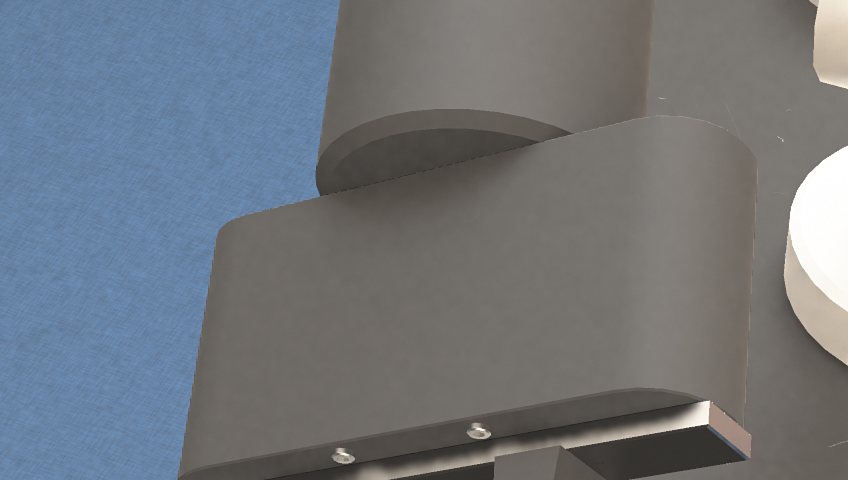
Prompt: Which has the larger distance to the camera, the point at column 835, row 324 or the point at column 107, row 400?
Response: The point at column 107, row 400.

Prompt: What depth does the camera see the point at column 833, row 449 at?
Response: 106cm.

Prompt: Tell me how far it is between the point at column 714, row 56 and the point at column 833, row 449.
Response: 25cm.

Prompt: camera to the point at column 162, row 44 distance pls
Response: 274cm.

Prompt: What's the spatial distance between the point at column 107, row 400 and the point at column 316, row 76?
Response: 48cm.

